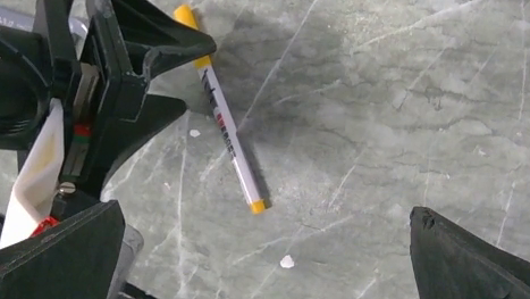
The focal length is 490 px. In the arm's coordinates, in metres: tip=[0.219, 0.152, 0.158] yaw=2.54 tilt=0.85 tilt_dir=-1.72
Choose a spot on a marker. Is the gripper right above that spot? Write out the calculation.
Marker: at (183, 15)
Going straight down, the gripper lands at: (390, 154)
Gap right in the image ~ -0.135 m
Gap up in the image ~ 0.085 m
Image right, in the arm's axes = (cos(yaw), sin(yaw)) = (cos(2.54), sin(2.54)) = (-0.824, 0.566)
Image up, in the arm's axes = (-sin(yaw), cos(yaw)) = (-0.566, -0.824)
Move = gap right * image right + gap up * image up = -0.135 * (-0.824, 0.566) + 0.085 * (-0.566, -0.824) = (0.063, -0.146) m
New position = tip + move = (0.219, 0.152) + (0.063, -0.146) = (0.282, 0.006) m
Distance to move = sqrt(0.063**2 + (-0.146)**2) = 0.159 m
Lined up (within 0.02 m)? 0.159 >= 0.02, so no
